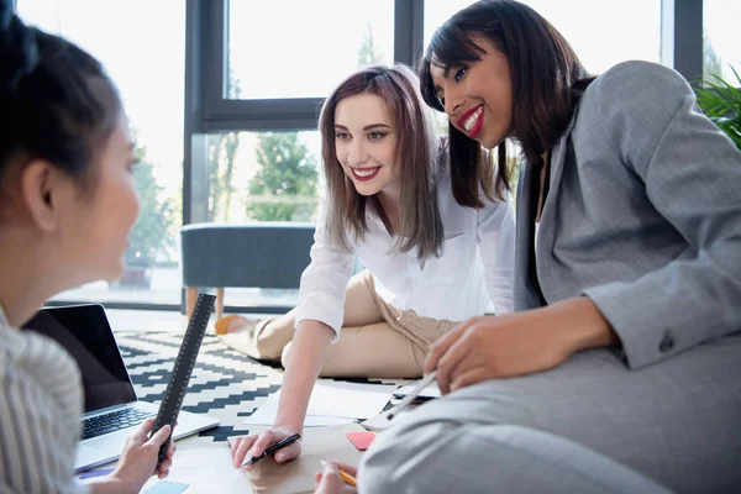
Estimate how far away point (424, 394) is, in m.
1.58
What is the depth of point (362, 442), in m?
1.18
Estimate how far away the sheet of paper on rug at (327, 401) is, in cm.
155.2
